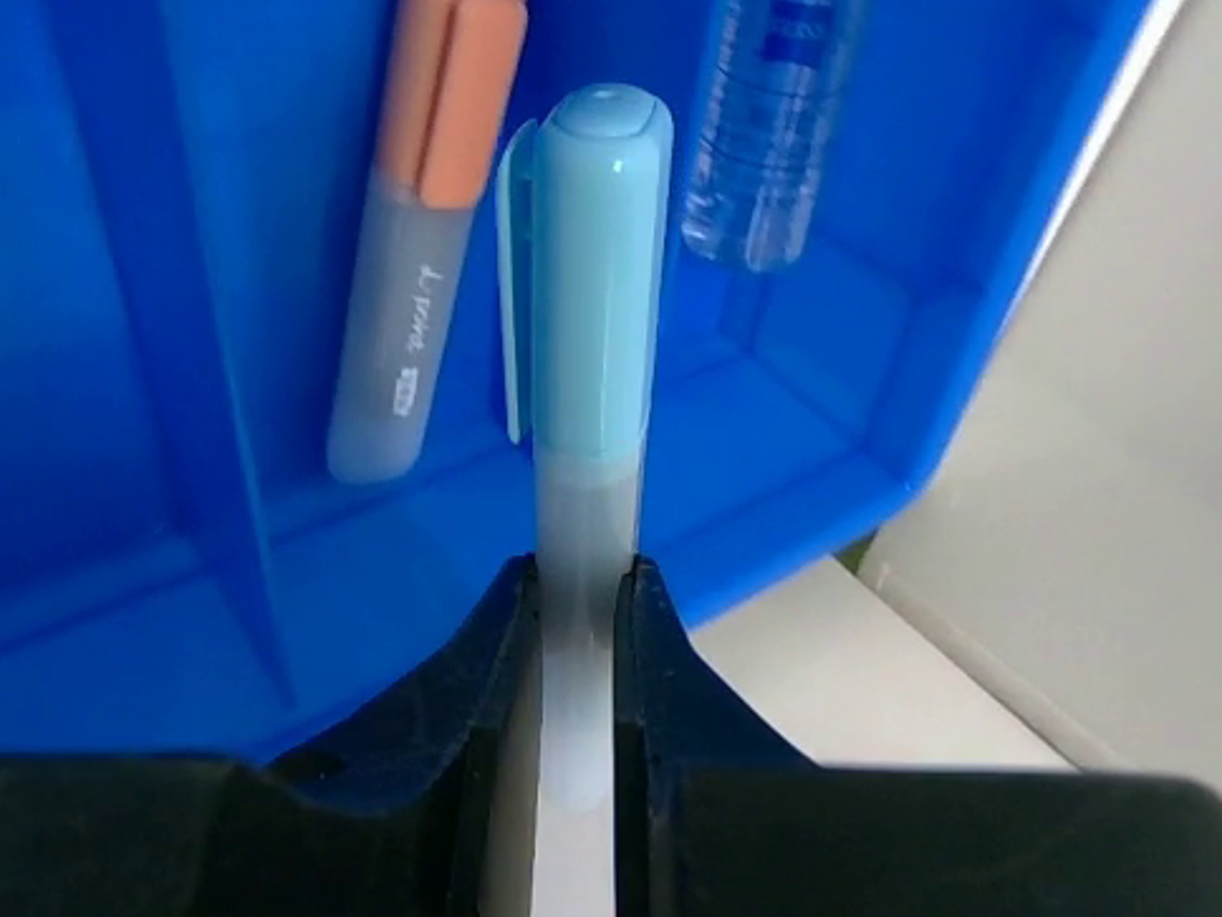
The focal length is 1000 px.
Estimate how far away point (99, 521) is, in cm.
20.9
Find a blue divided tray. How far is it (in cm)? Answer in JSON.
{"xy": [84, 74], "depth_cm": 14.4}
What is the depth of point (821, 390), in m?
0.276
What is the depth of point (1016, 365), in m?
0.459
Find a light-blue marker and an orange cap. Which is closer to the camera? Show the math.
Light-blue marker: pixel (584, 180), depth ≈ 9.8 cm
Orange cap: pixel (460, 11), depth ≈ 17.0 cm
Compare the depths: 9.8 < 17.0
Closer: light-blue marker
